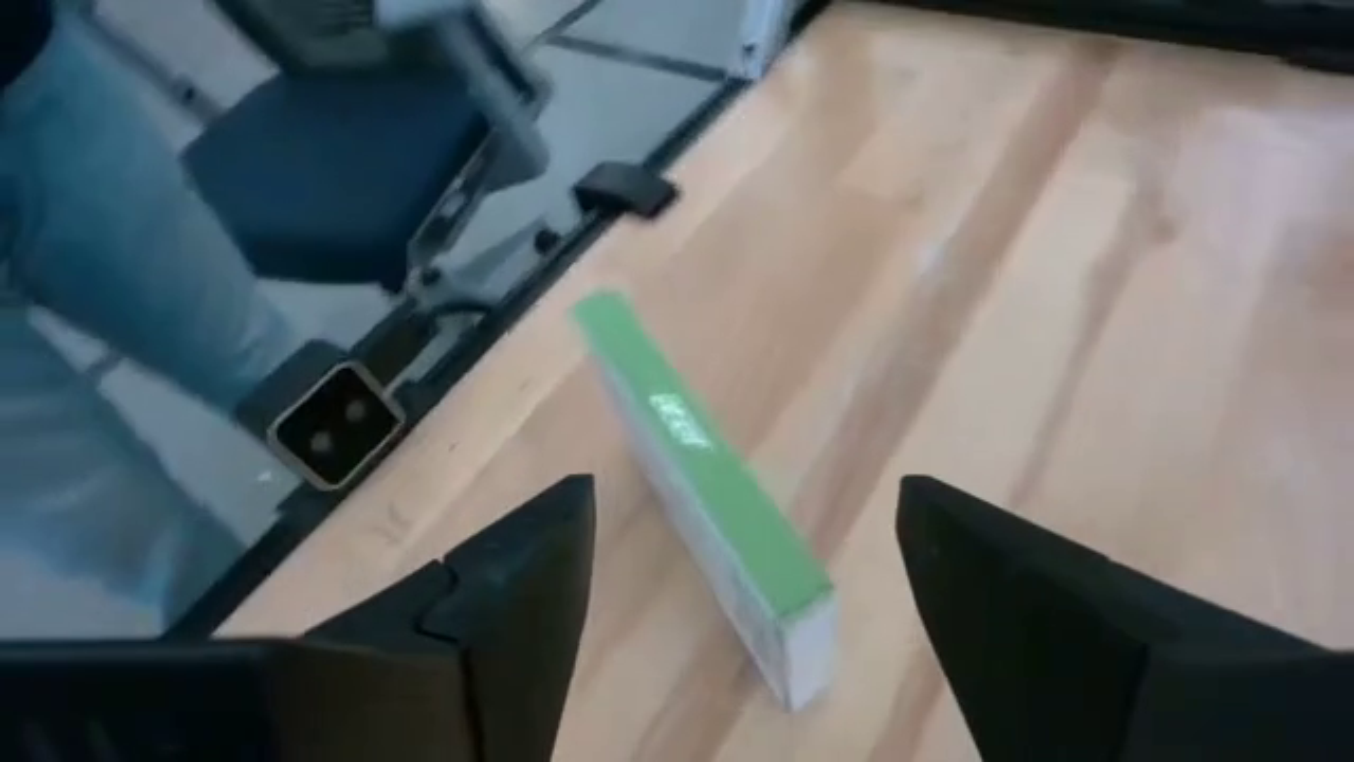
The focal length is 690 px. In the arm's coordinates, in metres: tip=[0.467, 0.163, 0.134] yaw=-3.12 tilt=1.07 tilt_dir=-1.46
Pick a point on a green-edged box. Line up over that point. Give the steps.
Green-edged box: pixel (709, 498)
Going straight down, the gripper lands at: (772, 631)
Offset right in the image ≈ -0.012 m
Offset up in the image ≈ 0.032 m
Image right, in the arm's axes = (cos(yaw), sin(yaw)) = (cos(-3.12), sin(-3.12)) = (-1.000, -0.022)
Image up, in the arm's axes = (-sin(yaw), cos(yaw)) = (0.022, -1.000)
Move = offset right × image right + offset up × image up = -0.012 × (-1.000, -0.022) + 0.032 × (0.022, -1.000) = (0.013, -0.032) m
Goal = tip + move = (0.467, 0.163) + (0.013, -0.032) = (0.480, 0.131) m
Distance to move = √(0.013² + (-0.032)²) = 0.035 m
Lined up before moving (within 0.02 m)? 0.035 ≥ 0.02, so no
